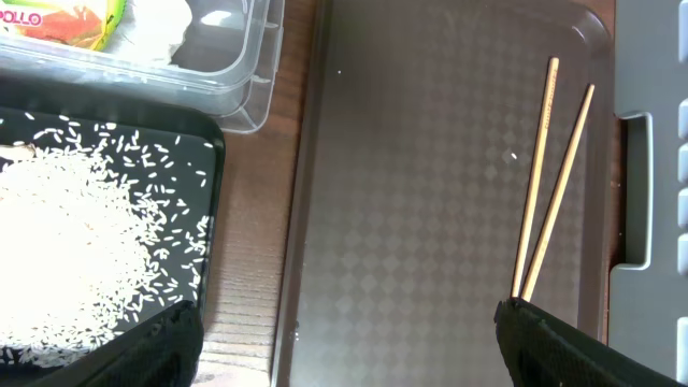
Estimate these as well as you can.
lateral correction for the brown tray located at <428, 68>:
Right.
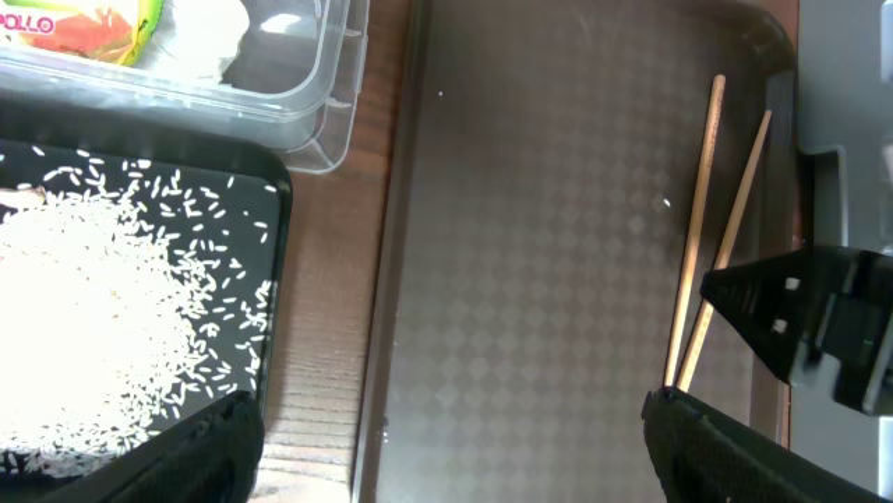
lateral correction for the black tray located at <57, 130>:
Left.
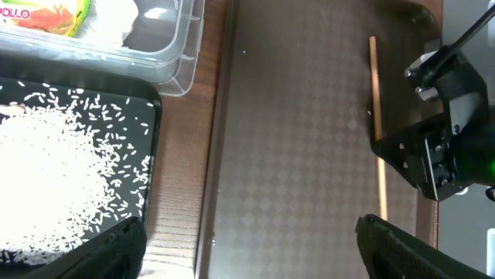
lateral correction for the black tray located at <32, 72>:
Left.
